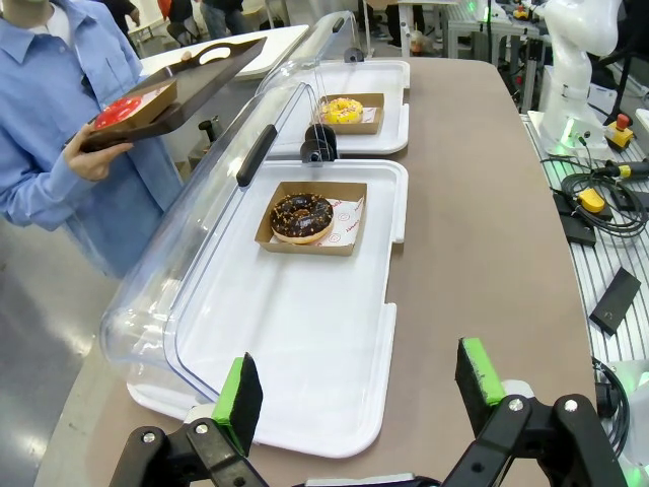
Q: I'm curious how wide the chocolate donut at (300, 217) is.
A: approx. 8.8 cm
